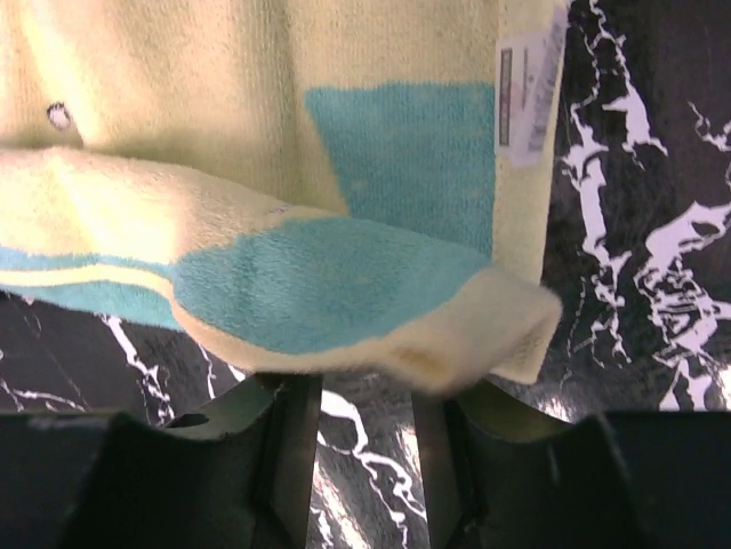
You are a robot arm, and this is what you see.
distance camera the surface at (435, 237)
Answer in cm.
14.5 cm

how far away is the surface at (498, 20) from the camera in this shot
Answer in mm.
117 mm

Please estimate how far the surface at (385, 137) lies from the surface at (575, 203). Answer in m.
0.061 m

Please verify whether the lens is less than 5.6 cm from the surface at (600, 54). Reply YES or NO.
NO

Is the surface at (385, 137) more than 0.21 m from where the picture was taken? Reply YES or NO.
NO

